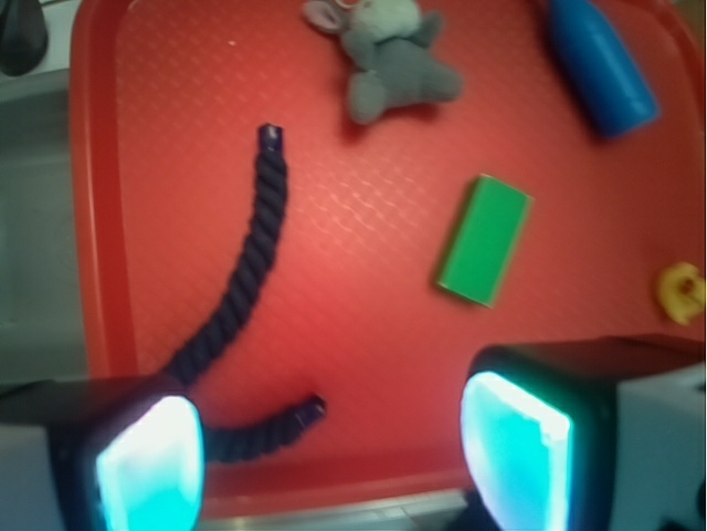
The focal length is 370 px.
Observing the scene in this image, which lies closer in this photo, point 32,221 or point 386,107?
point 386,107

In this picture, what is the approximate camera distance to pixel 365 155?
0.612 ft

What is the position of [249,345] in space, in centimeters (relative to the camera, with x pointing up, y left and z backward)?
(-3.7, 4.3, -18.1)

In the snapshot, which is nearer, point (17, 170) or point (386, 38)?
point (386, 38)

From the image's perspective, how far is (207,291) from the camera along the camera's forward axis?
0.180 m

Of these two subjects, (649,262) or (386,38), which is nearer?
(386,38)

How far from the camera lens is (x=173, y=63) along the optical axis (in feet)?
0.590

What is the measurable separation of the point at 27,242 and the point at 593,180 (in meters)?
0.338

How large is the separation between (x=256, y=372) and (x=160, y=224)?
0.088m

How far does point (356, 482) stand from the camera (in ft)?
0.574

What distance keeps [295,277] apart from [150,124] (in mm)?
106

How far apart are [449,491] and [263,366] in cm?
11.7

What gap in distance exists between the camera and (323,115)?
0.608 ft

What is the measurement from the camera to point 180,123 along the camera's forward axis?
0.180m

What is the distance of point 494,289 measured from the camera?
0.574 ft

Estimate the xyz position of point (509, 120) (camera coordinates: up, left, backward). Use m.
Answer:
(0.082, -0.095, -0.194)

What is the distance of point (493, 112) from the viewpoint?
0.193 meters

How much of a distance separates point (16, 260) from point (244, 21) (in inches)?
7.75

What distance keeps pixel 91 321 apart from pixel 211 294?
5.6cm

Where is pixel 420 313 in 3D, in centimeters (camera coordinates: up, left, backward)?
(-2.2, -4.4, -18.8)

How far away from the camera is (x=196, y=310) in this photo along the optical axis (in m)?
0.179
